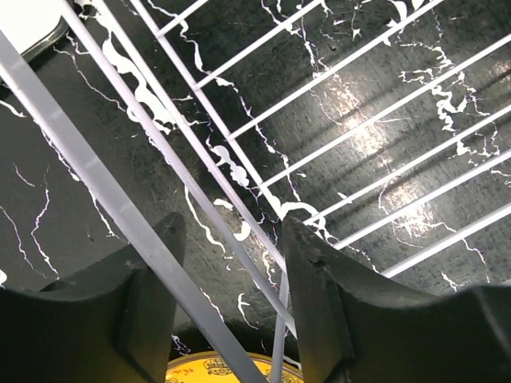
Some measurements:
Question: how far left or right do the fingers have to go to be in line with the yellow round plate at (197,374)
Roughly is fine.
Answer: Close to 3 centimeters to the left.

